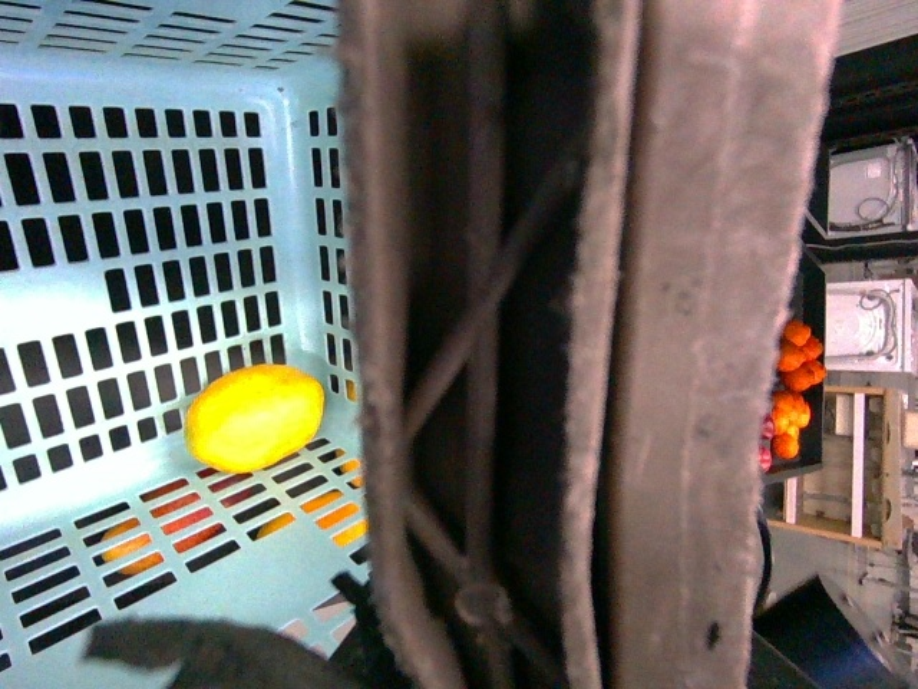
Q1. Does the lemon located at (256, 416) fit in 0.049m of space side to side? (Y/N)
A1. N.

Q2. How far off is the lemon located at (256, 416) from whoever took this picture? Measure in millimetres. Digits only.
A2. 314

